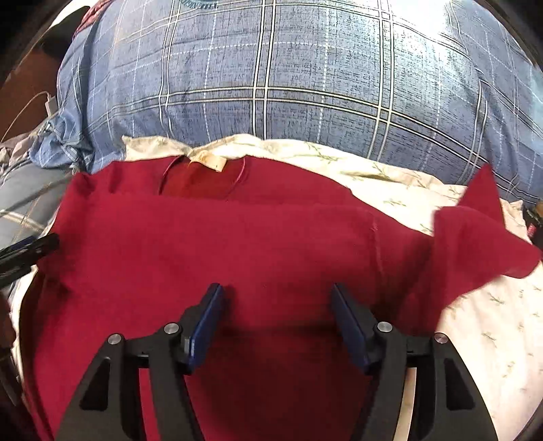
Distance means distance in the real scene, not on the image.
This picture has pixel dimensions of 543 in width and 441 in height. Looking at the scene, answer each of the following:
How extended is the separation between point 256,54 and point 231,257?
25.2 cm

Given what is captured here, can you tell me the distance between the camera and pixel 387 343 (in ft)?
0.206

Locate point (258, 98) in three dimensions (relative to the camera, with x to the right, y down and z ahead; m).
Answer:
(-0.021, -0.167, 0.226)

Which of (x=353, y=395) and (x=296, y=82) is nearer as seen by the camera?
(x=353, y=395)

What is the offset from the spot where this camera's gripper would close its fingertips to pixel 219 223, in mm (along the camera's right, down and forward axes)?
(-40, -42, 14)

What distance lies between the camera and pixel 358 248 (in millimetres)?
127

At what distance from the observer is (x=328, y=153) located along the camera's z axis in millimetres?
241

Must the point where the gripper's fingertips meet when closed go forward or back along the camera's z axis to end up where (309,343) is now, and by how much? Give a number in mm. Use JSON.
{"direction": "back", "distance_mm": 27}

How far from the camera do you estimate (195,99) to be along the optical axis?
0.771 ft

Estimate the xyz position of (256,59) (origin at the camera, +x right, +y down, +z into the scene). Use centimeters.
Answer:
(-2.5, -21.8, 20.0)

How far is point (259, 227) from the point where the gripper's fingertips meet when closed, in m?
0.041

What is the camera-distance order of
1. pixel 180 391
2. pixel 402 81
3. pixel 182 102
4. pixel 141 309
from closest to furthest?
1. pixel 180 391
2. pixel 141 309
3. pixel 402 81
4. pixel 182 102

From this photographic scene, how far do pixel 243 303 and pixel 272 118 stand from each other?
0.223 metres

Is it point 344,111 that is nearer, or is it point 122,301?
point 122,301

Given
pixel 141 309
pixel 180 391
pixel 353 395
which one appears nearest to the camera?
pixel 180 391

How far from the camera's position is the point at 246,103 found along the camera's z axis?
23.2 centimetres

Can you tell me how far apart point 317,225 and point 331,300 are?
5.0 cm

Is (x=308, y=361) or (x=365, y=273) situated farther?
(x=365, y=273)

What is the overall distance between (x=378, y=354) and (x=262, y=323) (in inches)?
2.61

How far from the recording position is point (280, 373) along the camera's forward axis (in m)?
0.093

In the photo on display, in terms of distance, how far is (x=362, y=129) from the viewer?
0.225 m

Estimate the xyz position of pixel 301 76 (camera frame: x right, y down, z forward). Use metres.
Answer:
(0.032, -0.189, 0.204)

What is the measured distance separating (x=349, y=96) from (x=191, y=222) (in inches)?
8.90

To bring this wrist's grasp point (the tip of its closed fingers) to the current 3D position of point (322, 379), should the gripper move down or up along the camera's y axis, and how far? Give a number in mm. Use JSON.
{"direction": "down", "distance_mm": 44}

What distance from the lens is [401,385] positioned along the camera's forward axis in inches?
1.70

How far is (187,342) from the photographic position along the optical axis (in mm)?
68
